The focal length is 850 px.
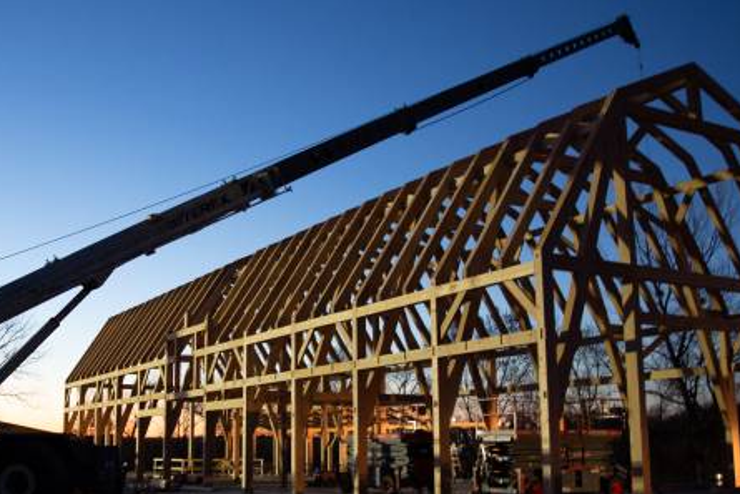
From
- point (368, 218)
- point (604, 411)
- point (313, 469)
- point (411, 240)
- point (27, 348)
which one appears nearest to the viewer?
point (27, 348)

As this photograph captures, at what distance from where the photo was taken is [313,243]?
25574 millimetres

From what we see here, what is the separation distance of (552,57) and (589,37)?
1.25 metres

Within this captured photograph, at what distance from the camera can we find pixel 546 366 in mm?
14258

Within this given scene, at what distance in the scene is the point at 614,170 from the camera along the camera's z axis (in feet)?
55.9

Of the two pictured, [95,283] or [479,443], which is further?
[479,443]

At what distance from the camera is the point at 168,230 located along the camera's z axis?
1711cm

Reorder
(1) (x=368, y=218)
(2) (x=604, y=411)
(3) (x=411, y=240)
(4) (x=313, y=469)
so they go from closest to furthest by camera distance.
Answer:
(3) (x=411, y=240) → (1) (x=368, y=218) → (2) (x=604, y=411) → (4) (x=313, y=469)

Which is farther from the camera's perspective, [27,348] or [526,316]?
[526,316]

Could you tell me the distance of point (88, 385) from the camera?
39.1 m

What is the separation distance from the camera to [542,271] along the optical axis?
14.5 m

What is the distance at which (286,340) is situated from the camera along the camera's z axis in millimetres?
23159

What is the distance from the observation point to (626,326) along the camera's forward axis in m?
15.6

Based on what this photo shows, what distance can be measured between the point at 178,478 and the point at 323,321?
14.2 metres

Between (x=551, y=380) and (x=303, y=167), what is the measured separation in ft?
24.0

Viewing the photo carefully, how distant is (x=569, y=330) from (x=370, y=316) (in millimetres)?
5434

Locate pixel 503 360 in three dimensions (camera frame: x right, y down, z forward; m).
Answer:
(5.73, 4.93, 37.37)

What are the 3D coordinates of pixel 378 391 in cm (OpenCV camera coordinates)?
(18, 333, 1950)

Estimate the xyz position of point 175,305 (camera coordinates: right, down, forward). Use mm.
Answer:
(-8156, 2444, 35146)

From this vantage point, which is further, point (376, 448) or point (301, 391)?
point (376, 448)

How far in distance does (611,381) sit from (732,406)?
3.19 m

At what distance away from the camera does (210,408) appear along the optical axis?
26480 mm

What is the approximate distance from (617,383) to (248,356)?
10.4 meters
